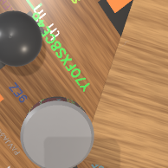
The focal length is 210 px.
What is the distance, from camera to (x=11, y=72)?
0.808ft

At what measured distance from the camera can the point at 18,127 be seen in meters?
0.256

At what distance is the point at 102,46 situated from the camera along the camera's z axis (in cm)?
26.0

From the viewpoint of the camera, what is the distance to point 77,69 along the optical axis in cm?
25.9

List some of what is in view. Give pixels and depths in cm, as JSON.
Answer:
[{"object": "can", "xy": [56, 133], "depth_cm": 22.8}, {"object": "ball", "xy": [15, 38], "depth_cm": 19.0}]

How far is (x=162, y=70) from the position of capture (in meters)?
0.275

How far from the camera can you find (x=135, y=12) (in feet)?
0.858

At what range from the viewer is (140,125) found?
28.0 cm

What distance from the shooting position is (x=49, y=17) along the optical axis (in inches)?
9.70
